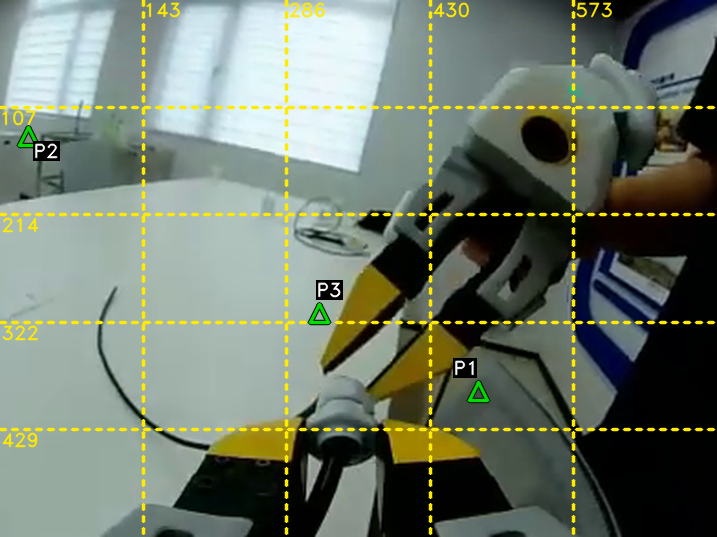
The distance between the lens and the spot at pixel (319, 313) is 790 millimeters.
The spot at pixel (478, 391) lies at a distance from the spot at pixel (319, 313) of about 445 millimeters.
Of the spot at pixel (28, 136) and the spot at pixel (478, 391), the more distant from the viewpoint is the spot at pixel (28, 136).
